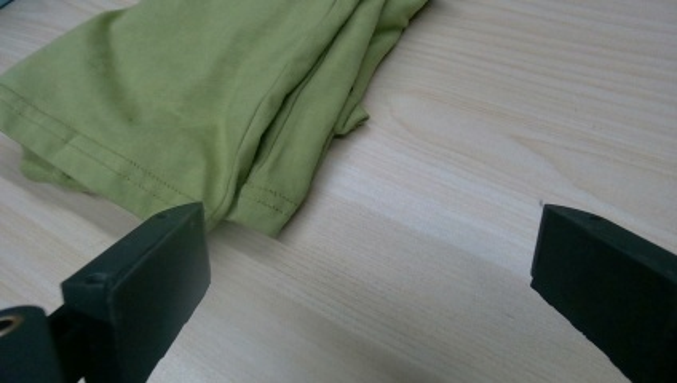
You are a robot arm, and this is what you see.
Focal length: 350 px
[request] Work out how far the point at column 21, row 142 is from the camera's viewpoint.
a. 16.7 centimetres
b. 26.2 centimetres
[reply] a
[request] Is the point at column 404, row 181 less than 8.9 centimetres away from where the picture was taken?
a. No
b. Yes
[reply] a
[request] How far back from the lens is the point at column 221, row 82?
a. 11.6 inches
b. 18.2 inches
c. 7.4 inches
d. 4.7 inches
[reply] c
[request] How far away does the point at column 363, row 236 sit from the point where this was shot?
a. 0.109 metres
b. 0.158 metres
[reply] b
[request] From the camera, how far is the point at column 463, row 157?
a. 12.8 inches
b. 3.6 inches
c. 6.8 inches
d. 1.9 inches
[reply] c
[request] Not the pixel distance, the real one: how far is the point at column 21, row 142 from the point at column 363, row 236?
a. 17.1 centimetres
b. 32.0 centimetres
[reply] a
